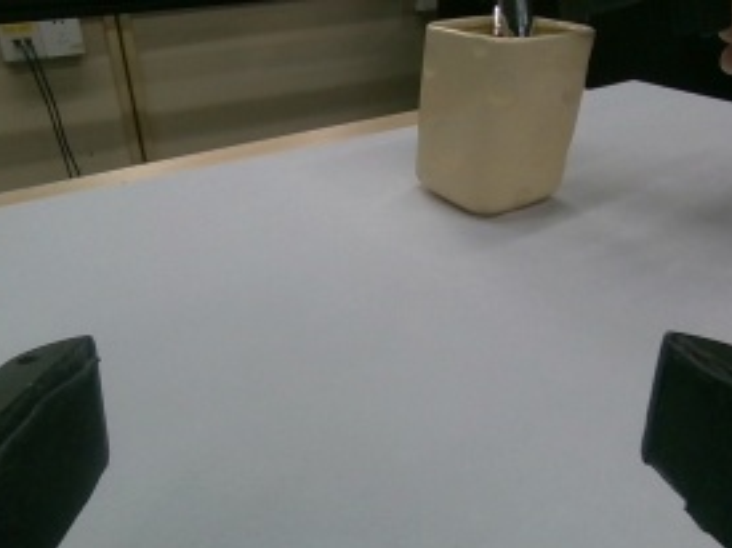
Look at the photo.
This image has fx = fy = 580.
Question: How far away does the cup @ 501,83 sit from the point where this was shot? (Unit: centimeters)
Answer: roughly 32.5 centimeters

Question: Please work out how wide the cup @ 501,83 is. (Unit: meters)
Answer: roughly 0.094 meters

